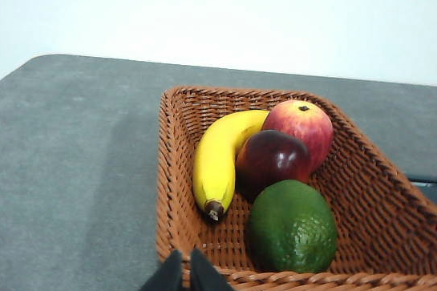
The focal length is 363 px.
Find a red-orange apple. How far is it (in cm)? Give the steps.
Pixel: (299, 123)
Endpoints: (277, 104), (327, 153)
Size in the image = √((327 − 277)² + (153 − 104)²) = 70 px
Physical size ≈ 6.8 cm
Distance = focal length × physical size / size in the image = 363 × 6.8 / 70 = 35.3 cm
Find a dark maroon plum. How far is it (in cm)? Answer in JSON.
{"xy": [273, 159], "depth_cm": 29.7}
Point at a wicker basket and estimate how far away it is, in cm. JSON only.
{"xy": [179, 220], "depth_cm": 23.4}
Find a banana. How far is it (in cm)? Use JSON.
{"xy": [218, 159], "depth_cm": 31.2}
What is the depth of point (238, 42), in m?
0.689
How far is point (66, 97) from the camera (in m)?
0.530
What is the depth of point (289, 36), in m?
0.680
